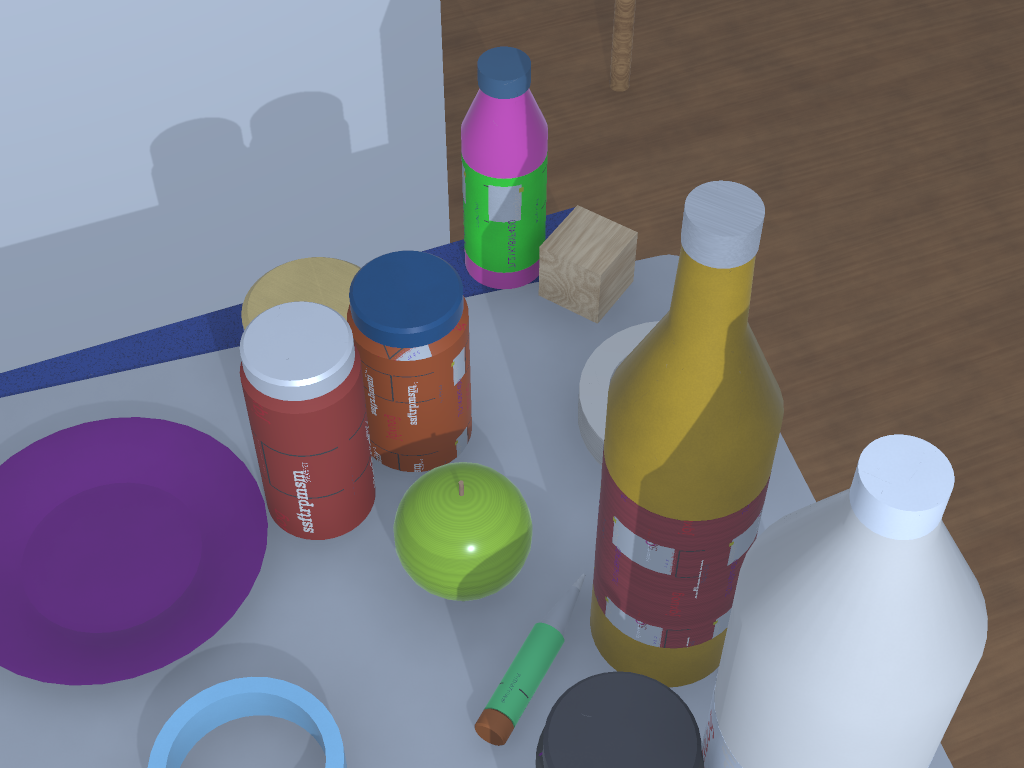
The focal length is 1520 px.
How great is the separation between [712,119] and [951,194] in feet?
1.100

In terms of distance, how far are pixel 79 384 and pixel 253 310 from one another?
0.114m

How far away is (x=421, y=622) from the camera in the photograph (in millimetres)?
802

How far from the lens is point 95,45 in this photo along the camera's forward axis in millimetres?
1110

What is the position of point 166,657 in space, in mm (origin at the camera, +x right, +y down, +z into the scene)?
(-175, 138, 770)

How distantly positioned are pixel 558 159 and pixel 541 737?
4.830 feet

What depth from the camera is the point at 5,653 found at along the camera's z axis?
2.534 ft

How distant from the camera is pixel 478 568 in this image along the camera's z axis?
76.6 cm

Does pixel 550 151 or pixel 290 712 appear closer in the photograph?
pixel 290 712

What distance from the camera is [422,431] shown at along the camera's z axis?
2.719 feet

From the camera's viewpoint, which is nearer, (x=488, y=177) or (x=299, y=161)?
(x=488, y=177)

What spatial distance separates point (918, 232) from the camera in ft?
6.401

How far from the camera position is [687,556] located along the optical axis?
2.242 ft

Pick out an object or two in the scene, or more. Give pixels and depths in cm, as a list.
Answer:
- bottle (504, 173): 87.9 cm

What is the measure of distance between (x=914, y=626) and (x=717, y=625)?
0.811 feet

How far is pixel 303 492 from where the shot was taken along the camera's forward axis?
0.793 m

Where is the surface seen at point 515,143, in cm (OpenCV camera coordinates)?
(0.2, -13.7, 86.7)

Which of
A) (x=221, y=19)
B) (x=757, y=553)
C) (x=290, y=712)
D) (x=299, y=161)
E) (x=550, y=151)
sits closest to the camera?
(x=757, y=553)
